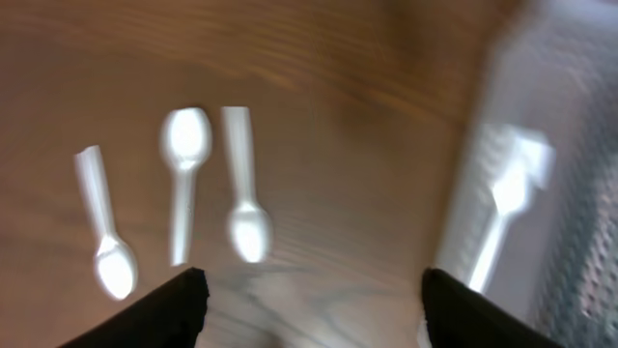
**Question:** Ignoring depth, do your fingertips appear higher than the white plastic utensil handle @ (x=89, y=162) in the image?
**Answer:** no

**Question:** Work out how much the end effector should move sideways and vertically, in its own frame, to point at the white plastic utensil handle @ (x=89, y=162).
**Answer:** left 24.8 cm, down 6.8 cm

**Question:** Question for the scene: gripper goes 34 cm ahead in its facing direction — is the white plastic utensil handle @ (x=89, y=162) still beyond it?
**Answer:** no

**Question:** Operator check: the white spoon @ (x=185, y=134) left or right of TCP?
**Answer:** left

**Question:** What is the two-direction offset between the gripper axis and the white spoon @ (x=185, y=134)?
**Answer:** left 13.5 cm, down 3.8 cm

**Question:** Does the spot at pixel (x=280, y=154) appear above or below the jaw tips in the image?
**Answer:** above

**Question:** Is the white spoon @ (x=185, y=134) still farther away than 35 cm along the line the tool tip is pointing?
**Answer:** no

